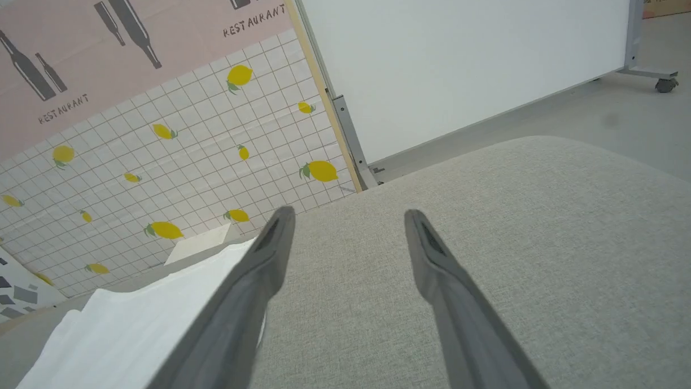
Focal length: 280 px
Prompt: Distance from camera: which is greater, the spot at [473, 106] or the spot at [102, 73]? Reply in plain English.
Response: Of the spot at [473, 106] and the spot at [102, 73], the one sitting further away is the spot at [473, 106].

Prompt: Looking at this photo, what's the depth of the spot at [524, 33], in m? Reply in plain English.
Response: Judging by eye, the spot at [524, 33] is 0.959 m from the camera.

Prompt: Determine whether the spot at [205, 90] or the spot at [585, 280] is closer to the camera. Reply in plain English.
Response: Looking at the spot at [205, 90] and the spot at [585, 280], the camera sits closer to the spot at [585, 280].

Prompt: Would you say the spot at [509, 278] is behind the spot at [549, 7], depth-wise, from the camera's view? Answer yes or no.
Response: No

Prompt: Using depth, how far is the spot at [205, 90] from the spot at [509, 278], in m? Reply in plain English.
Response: The estimated distance from the spot at [509, 278] to the spot at [205, 90] is 0.834 m.

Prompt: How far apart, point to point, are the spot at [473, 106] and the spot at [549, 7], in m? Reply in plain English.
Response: The real-world distance between the spot at [473, 106] and the spot at [549, 7] is approximately 0.395 m.

